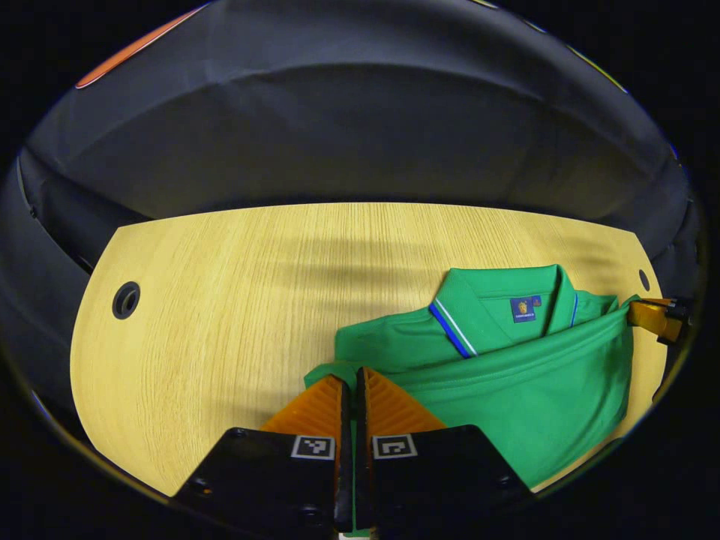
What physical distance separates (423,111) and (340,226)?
17.2cm

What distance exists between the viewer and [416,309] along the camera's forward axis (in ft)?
0.711

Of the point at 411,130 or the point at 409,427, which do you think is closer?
the point at 409,427

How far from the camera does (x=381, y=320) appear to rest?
205 mm

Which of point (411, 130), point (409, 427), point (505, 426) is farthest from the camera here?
point (411, 130)

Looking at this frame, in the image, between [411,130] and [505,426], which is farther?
[411,130]

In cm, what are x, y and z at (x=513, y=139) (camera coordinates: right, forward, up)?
(16.9, 18.6, 16.3)

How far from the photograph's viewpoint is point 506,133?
181 millimetres

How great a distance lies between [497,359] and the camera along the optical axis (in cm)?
17.2

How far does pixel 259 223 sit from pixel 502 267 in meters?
0.299

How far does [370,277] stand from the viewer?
0.236 metres

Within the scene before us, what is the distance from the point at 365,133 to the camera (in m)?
0.201

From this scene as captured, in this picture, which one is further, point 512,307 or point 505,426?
point 512,307

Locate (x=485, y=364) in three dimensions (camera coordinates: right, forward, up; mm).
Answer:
(108, 171, -91)

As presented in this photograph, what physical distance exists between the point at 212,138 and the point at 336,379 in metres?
0.277

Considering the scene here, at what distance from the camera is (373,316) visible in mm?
212

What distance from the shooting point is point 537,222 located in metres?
0.290

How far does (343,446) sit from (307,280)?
0.605 ft

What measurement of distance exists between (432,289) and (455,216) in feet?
0.423

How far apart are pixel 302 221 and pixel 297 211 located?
0.075 feet

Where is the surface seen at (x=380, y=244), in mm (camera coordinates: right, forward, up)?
(23, 259, 31)

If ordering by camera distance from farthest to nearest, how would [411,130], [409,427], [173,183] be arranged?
[173,183] > [411,130] > [409,427]

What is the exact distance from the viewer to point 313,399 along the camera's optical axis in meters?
0.102
